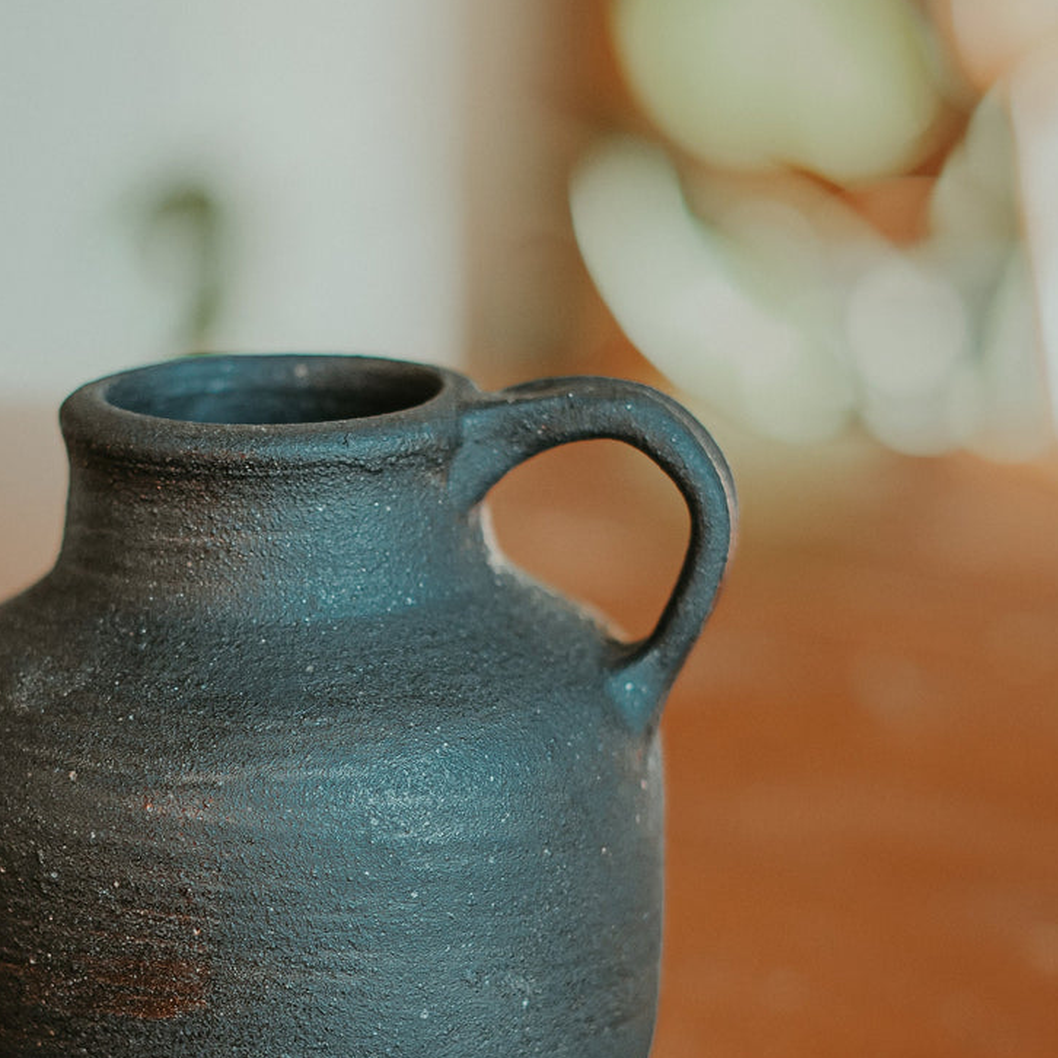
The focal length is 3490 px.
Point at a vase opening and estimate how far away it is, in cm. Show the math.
Position in the image: (271, 389)
Endpoints: (102, 394), (443, 386)
Span in the image = sqrt((443 - 102)**2 + (394 - 386)**2) = 341 px
Real span ~ 6.5 cm
Distance from the camera = focal length * real span / span in the image = 3490 * 6.5 / 341 = 66.5 cm
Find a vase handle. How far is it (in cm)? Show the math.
Position in the image: (663, 446)
Endpoints: (541, 383), (697, 637)
Span in the image = sqrt((697 - 541)**2 + (637 - 383)**2) = 298 px
Real span ~ 5.3 cm
Distance from the camera = focal length * real span / span in the image = 3490 * 5.3 / 298 = 62.1 cm
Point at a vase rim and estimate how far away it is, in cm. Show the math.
Position in the image: (263, 407)
Endpoints: (60, 411), (452, 402)
Span in the image = sqrt((452 - 60)**2 + (411 - 402)**2) = 392 px
Real span ~ 7.3 cm
Distance from the camera = focal length * real span / span in the image = 3490 * 7.3 / 392 = 65.0 cm
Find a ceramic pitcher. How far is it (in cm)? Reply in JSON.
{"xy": [295, 837], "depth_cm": 59.1}
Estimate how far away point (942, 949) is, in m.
0.88
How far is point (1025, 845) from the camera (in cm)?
94.4
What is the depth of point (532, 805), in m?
0.60
